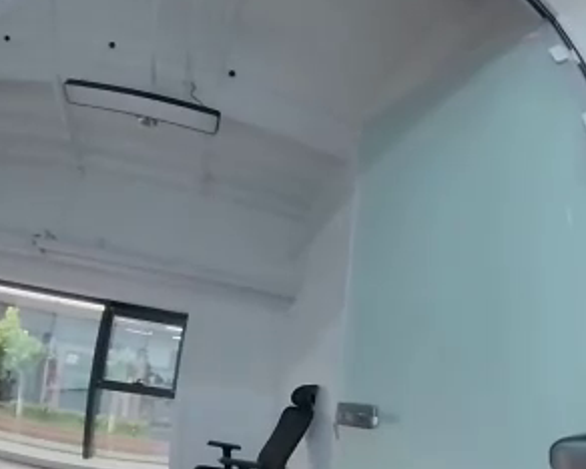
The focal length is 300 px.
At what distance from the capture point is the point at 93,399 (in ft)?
8.997

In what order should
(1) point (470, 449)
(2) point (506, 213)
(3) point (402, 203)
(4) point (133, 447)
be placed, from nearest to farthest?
1. (1) point (470, 449)
2. (2) point (506, 213)
3. (3) point (402, 203)
4. (4) point (133, 447)

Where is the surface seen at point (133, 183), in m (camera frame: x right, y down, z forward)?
(-1.786, -0.637, 3.456)

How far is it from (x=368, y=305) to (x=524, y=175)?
0.635m

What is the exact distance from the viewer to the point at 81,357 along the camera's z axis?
2913mm

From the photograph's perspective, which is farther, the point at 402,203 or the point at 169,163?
the point at 169,163

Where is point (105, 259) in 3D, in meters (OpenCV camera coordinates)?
(-1.794, 0.150, 2.801)

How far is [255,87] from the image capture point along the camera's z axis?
8.777 ft

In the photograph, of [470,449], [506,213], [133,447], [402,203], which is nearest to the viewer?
[470,449]

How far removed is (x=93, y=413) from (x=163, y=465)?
95.7cm

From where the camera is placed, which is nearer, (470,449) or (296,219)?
(470,449)

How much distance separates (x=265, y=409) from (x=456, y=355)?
2.851 meters

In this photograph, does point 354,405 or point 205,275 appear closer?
point 354,405

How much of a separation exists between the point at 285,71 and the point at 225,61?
48.5 centimetres

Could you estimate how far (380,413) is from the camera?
0.770 meters

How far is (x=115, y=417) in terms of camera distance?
2737 millimetres

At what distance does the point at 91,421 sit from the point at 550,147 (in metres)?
4.111

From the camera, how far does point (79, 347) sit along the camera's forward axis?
2.953 m

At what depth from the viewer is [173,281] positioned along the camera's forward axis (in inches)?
119.39

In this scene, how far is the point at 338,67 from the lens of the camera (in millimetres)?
2425

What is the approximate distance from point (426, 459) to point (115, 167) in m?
3.898

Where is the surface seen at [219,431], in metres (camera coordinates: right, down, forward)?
(-0.853, 1.989, 2.712)

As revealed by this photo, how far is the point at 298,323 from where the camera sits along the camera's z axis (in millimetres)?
2837
